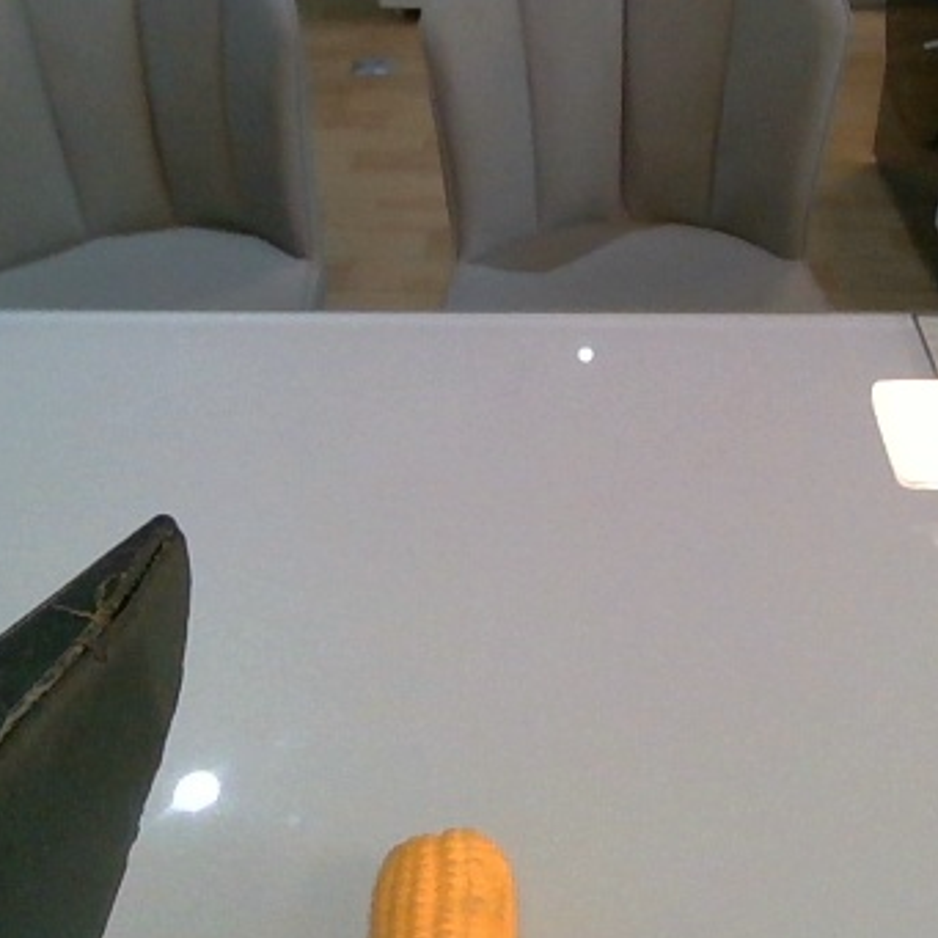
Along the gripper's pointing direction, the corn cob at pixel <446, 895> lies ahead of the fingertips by 5.7 inches.
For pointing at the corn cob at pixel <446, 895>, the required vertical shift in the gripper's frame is down.
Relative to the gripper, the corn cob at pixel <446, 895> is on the left.
